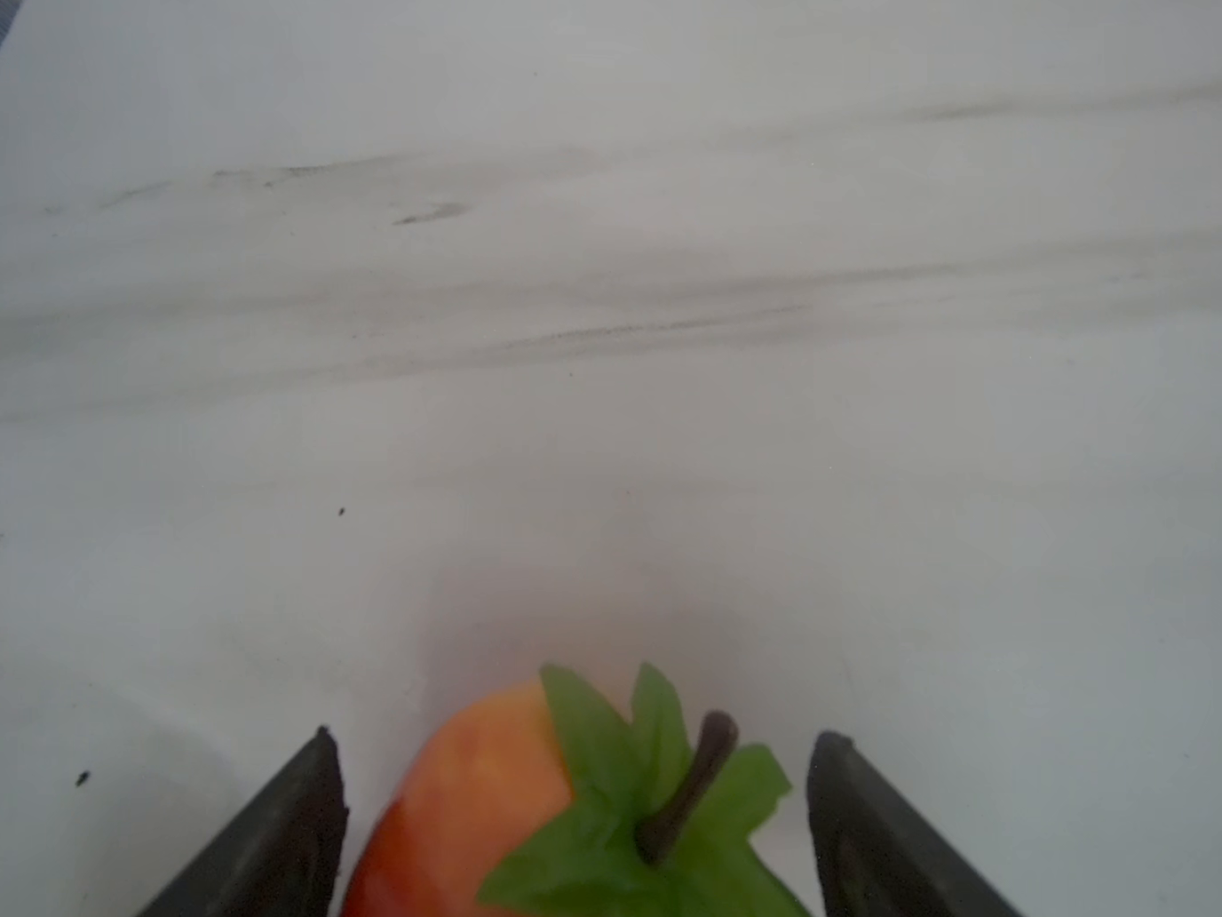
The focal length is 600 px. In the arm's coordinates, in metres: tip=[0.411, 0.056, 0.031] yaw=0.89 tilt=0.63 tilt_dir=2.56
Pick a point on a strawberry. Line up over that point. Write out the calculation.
Strawberry: pixel (472, 845)
Spot straight below the gripper: (579, 769)
Offset right in the picture ~ -0.013 m
Offset up in the picture ~ -0.004 m
Picture right, in the arm's axes = (cos(yaw), sin(yaw)) = (cos(0.89), sin(0.89)) = (0.629, 0.777)
Picture up, in the arm's axes = (-sin(yaw), cos(yaw)) = (-0.777, 0.629)
Move = offset right * picture right + offset up * picture up = -0.013 * (0.629, 0.777) + (-0.004) * (-0.777, 0.629) = (-0.005, -0.013) m
Target = tip + move = (0.411, 0.056) + (-0.005, -0.013) = (0.406, 0.043) m
Length of the move = sqrt((-0.005)**2 + (-0.013)**2) = 0.014 m
Lined up before the move (within 0.02 m)? 0.014 < 0.02, so yes
